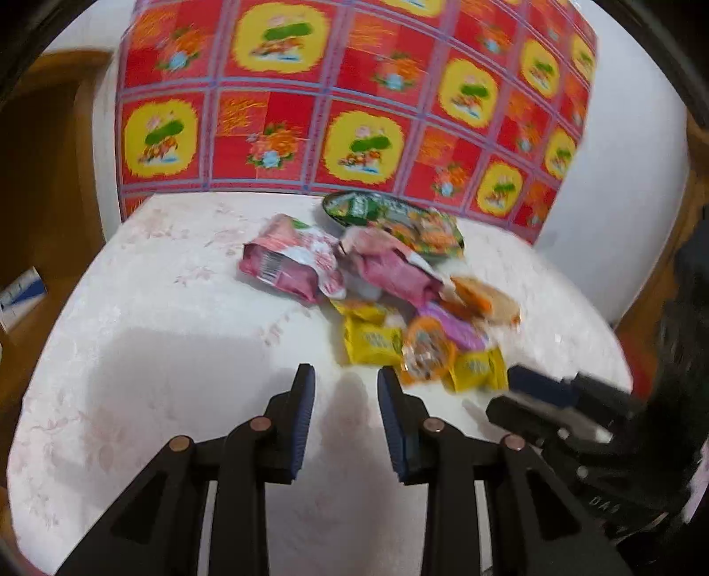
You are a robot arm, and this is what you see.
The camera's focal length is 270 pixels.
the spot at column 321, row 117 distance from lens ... 0.30m.
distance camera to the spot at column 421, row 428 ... 0.08m.
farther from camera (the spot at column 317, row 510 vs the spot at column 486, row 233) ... The spot at column 486, row 233.
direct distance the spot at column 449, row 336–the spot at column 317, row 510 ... 0.13m.
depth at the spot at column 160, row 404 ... 0.11m.
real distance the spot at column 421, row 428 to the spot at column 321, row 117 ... 0.37m.
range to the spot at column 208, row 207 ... 0.27m.
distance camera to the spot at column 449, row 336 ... 0.17m.
